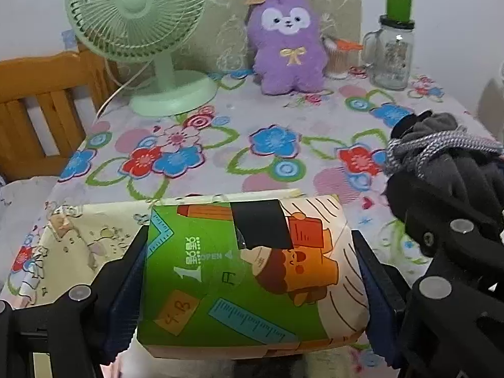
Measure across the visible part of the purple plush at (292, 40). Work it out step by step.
Real size ≈ 12.7 cm
Endpoints: (254, 47), (320, 36)
Size in pixels = sqrt((320 - 254)^2 + (47 - 36)^2) = 67 px
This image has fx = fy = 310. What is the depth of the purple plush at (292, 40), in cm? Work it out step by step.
Distance = focal length * real size / size in pixels = 310 * 12.7 / 67 = 58.8 cm
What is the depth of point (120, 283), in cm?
7.8
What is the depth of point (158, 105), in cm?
54.2
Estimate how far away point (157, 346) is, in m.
0.077
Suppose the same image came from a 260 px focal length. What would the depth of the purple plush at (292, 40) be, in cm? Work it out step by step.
Distance = focal length * real size / size in pixels = 260 * 12.7 / 67 = 49.3 cm
